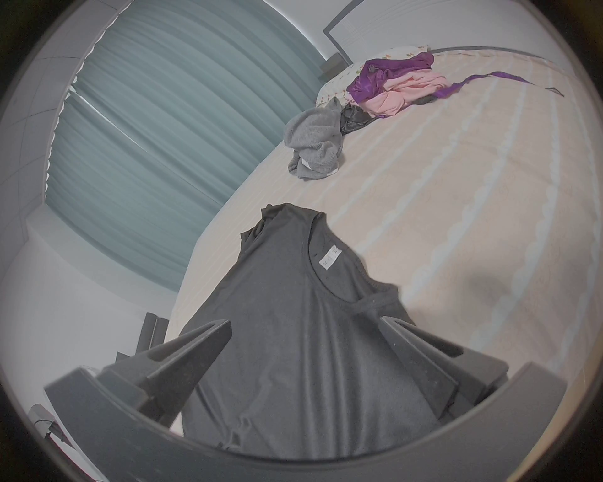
<question>The point at (384,228) is less than 9.2 centimetres from camera, true? Answer in JSON.</question>
<answer>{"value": false}</answer>
<question>What is the Euclidean distance between the point at (332,252) and the point at (280,289)? In cm, please. Answer in JSON.</question>
<answer>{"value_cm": 10.1}</answer>
<question>Say the depth of the point at (173,134). In cm, please. Answer in JSON.</question>
<answer>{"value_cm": 101.4}</answer>
<question>Is it the point at (165,239) or the point at (332,252) that's closer to the camera? Answer in JSON.</question>
<answer>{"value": "point at (332,252)"}</answer>
<question>What's the camera's distance to the point at (376,382)? In cm, please. Answer in JSON.</question>
<answer>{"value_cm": 10.4}</answer>
